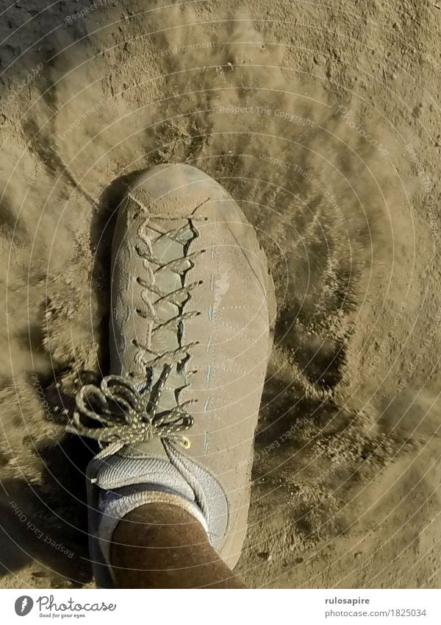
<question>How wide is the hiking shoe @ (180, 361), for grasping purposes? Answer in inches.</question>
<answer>3.9</answer>
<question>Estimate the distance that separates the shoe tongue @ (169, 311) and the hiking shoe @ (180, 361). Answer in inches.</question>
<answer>1.3</answer>
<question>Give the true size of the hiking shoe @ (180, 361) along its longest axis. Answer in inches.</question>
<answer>10.7</answer>
